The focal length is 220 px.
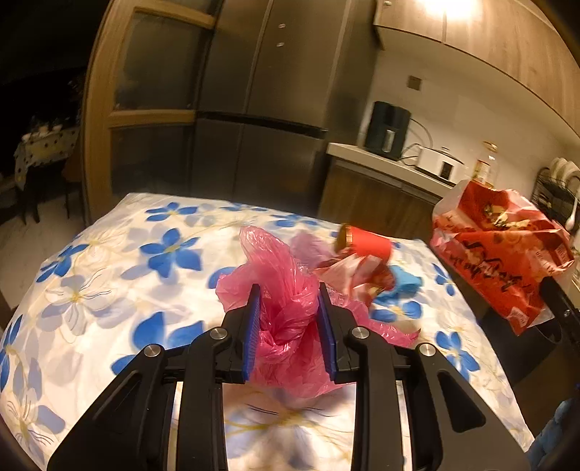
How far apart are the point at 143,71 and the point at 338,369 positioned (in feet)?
4.10

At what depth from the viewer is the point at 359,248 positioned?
31.8 centimetres

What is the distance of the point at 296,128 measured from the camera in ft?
2.61

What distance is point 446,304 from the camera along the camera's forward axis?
326mm

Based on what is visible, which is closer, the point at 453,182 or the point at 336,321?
the point at 336,321

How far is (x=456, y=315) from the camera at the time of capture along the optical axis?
30.0 centimetres

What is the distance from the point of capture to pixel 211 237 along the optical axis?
0.34m

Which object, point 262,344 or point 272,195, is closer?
point 262,344

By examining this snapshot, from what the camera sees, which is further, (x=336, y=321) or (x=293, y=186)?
(x=293, y=186)

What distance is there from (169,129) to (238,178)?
1.684 ft

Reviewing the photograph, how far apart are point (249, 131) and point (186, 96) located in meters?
0.55

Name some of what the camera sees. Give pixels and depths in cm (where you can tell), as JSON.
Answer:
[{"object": "blue glove", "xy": [405, 283], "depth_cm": 28.4}, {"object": "flowered tablecloth", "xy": [108, 290], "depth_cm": 18.7}, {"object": "red cup", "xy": [366, 246], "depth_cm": 32.2}, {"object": "crumpled wrapper", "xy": [359, 276]}, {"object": "pink plastic bag", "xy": [286, 315], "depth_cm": 10.2}]

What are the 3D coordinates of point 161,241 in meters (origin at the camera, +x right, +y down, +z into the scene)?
(-0.191, 0.008, 0.297)

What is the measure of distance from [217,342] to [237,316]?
0.067ft

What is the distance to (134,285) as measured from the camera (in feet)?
0.68

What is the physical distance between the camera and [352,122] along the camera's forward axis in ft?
3.50

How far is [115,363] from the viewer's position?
0.13m

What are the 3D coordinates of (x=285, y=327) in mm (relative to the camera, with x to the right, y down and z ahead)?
(-2, 44, 101)
